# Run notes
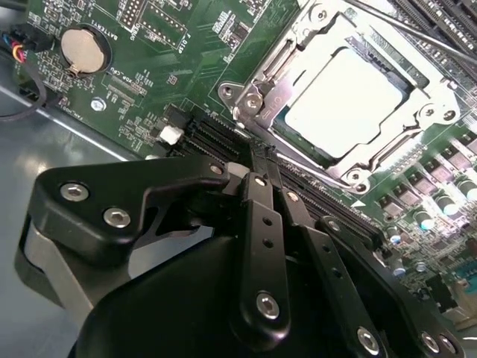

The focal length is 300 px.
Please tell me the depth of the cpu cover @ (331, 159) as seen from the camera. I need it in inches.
It's about 6 inches away.
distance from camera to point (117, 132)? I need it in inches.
Estimated at 6 inches.
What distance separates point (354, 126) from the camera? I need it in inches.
Maybe 6 inches.
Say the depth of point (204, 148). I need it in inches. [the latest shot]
Around 6 inches.
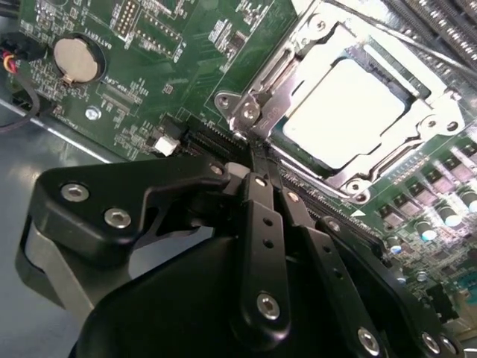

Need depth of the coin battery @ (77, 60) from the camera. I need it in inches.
Close to 5 inches.
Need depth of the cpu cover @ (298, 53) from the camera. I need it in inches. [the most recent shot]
Estimated at 5 inches.
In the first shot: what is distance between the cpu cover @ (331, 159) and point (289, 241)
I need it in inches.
Straight line: 3 inches.
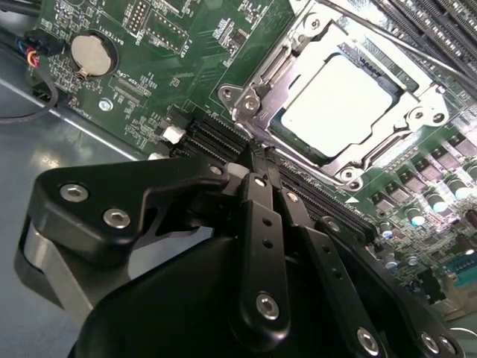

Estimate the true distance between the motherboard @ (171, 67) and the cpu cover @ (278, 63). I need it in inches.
Around 2 inches.
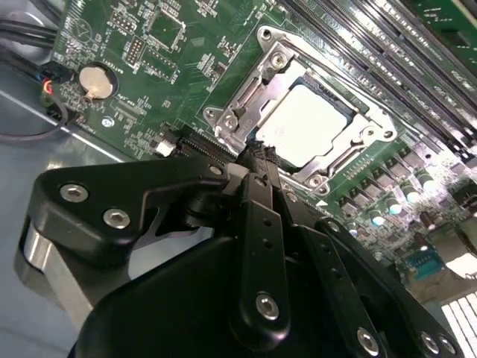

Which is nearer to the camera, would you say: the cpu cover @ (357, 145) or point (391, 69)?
Point (391, 69) is nearer the lens.
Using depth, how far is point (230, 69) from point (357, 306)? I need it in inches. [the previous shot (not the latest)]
I'd say 5 inches.
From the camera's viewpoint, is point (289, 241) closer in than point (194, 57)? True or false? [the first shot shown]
True.
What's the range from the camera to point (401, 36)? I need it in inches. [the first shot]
The camera is 5 inches from point (401, 36).
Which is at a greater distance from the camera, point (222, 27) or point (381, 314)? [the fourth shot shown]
Point (222, 27) sits farther back.
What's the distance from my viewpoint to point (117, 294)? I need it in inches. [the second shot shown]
I'd estimate 2 inches.
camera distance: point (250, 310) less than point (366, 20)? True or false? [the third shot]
True.
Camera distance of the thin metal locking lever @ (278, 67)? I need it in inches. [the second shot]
Depth: 5 inches.
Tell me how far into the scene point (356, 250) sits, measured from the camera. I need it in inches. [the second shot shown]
It's 4 inches away.
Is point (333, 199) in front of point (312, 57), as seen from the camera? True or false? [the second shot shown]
False.
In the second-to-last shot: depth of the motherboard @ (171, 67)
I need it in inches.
That's 6 inches.
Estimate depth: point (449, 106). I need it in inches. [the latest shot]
I'd estimate 6 inches.
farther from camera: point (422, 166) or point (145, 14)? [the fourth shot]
Point (422, 166) is further away.
